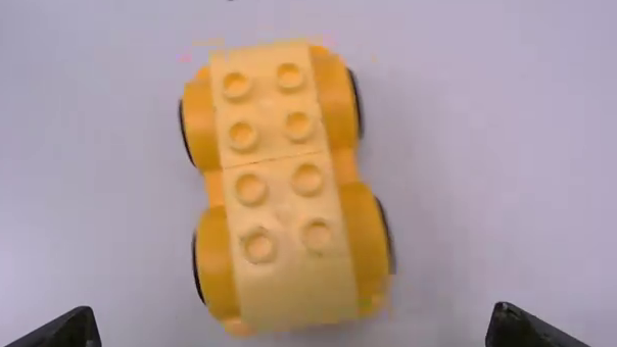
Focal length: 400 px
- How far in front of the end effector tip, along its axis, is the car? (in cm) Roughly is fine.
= 3
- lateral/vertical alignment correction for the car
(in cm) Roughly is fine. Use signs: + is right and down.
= [0, -2]
